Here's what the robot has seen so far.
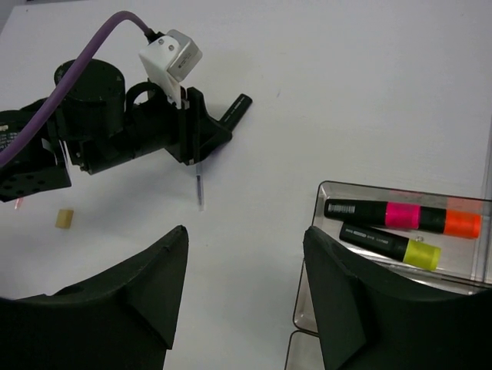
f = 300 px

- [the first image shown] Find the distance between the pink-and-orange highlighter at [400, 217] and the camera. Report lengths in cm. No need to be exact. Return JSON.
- {"value_cm": 32}
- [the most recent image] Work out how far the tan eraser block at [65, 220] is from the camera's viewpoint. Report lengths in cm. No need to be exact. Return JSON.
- {"value_cm": 53}
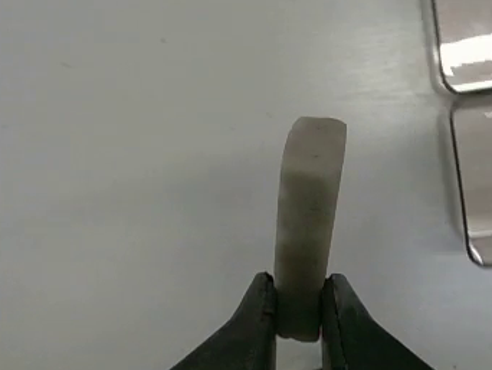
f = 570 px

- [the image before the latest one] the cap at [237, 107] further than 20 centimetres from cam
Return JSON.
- {"value": true}
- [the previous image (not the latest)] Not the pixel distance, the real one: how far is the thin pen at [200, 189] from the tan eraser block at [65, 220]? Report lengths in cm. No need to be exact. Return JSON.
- {"value_cm": 26}
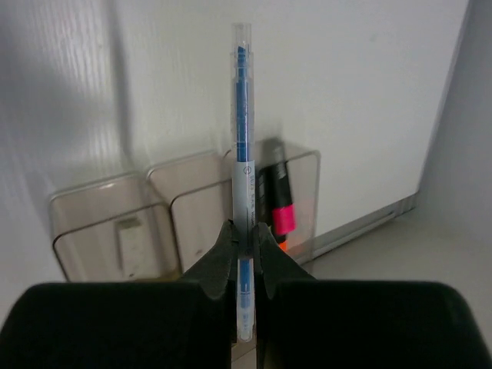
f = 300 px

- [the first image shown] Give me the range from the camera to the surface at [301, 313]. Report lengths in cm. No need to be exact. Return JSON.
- {"value_cm": 36}
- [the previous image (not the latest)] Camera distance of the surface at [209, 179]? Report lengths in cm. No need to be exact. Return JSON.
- {"value_cm": 34}
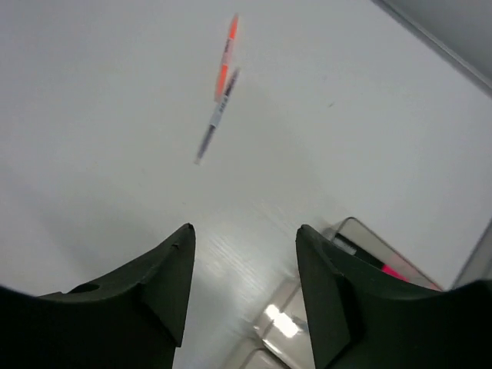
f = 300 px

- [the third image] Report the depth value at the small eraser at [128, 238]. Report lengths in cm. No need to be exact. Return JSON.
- {"value_cm": 27}
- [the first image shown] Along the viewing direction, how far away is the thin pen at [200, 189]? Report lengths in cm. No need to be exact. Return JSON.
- {"value_cm": 46}
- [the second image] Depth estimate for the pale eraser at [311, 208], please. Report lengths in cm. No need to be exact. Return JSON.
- {"value_cm": 11}
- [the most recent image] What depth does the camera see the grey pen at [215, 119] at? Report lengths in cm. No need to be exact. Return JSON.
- {"value_cm": 40}
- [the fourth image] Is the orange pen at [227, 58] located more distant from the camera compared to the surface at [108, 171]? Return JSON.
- {"value": true}
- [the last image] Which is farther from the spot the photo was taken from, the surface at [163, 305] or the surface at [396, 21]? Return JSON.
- {"value": "surface at [396, 21]"}
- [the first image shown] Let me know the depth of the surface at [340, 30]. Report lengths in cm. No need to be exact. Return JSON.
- {"value_cm": 45}
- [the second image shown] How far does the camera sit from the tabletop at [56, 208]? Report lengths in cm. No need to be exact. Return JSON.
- {"value_cm": 37}
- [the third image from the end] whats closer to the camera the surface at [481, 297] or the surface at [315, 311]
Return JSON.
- {"value": "surface at [315, 311]"}
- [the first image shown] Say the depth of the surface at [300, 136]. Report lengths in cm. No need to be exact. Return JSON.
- {"value_cm": 43}
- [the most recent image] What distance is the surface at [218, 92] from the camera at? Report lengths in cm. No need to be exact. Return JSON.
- {"value_cm": 41}
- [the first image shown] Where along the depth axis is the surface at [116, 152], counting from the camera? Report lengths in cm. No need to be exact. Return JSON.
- {"value_cm": 34}
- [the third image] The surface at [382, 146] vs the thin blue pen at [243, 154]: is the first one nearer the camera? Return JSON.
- {"value": false}
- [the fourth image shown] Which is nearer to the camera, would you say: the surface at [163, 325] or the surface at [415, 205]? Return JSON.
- {"value": "surface at [163, 325]"}
